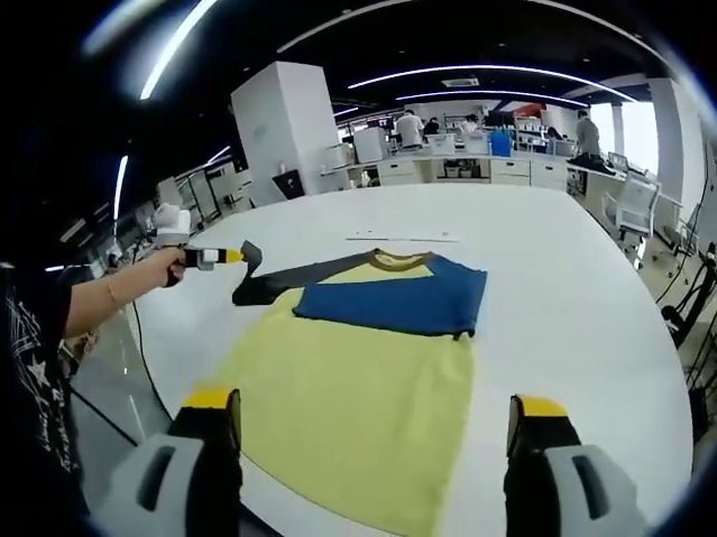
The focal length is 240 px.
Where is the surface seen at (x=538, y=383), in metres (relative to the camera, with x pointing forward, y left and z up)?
(0.179, -0.194, -0.123)

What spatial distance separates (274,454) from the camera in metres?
0.183

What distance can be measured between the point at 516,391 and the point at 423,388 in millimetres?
105

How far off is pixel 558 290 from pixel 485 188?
679mm

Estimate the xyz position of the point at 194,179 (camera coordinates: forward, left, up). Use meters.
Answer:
(4.512, 4.029, 2.243)

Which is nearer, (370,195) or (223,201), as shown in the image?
(370,195)

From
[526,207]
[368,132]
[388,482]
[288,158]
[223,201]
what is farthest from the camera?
[223,201]

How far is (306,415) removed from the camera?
22.3cm

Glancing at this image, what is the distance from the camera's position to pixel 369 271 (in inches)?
17.75

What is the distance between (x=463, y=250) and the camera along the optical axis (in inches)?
17.84

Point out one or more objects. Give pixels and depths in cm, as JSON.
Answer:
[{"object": "dark sleeve", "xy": [285, 277], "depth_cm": 51.7}, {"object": "yellow shirt", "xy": [358, 414], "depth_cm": 21.5}, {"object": "white table", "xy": [571, 313], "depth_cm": 23.8}]

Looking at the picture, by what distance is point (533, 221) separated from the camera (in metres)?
0.508

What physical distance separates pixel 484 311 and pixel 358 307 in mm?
190

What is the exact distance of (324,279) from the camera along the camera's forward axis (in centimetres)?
46.7

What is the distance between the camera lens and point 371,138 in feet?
7.236

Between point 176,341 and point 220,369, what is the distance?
8.21 inches

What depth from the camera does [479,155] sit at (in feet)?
6.115

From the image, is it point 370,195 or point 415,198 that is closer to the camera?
point 415,198
